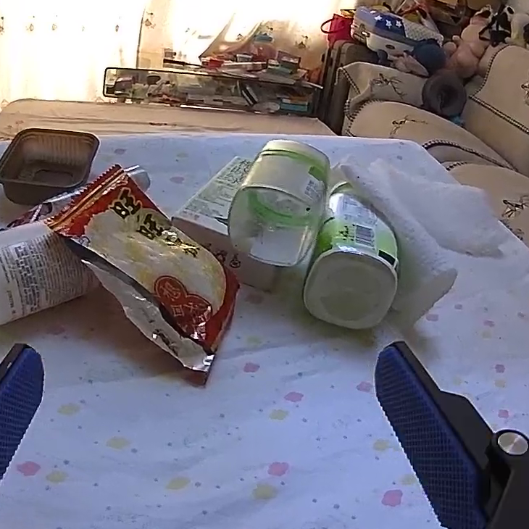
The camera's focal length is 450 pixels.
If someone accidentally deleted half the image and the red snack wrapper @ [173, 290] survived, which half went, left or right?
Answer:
right
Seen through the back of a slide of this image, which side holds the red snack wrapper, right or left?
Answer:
right
